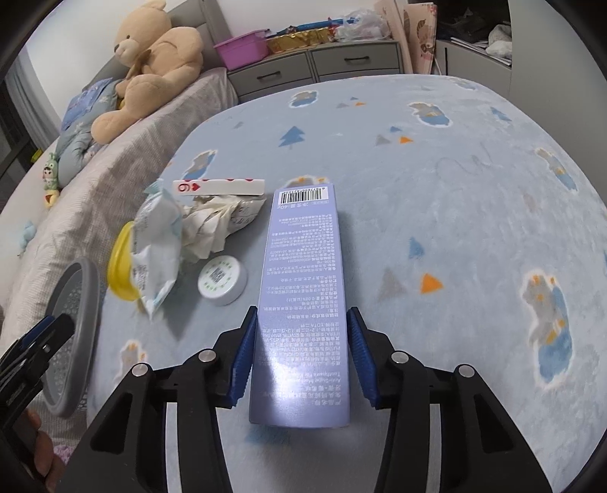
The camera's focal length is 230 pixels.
* **the white pouch z distance from camera:** 5.8 inches
* **width of the long lilac toothpaste box in scene:** 1.7 inches
* **the long lilac toothpaste box vs the playing card farther:** The playing card
